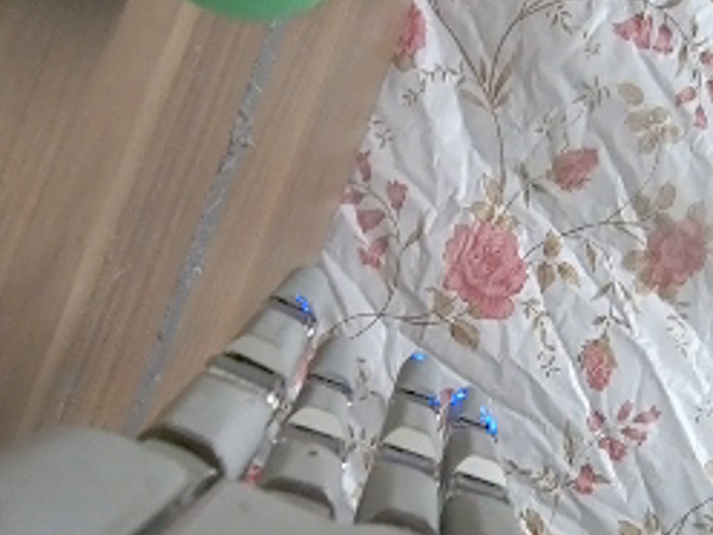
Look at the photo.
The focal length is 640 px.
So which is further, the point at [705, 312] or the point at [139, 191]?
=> The point at [705, 312]
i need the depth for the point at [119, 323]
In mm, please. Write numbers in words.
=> Two hundred eighty-two millimetres
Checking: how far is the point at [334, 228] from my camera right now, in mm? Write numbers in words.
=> Five hundred ninety-three millimetres
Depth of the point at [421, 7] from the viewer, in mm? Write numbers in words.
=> Six hundred fourteen millimetres
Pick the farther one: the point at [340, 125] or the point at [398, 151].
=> The point at [398, 151]
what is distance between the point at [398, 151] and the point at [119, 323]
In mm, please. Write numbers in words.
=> Three hundred sixty-one millimetres
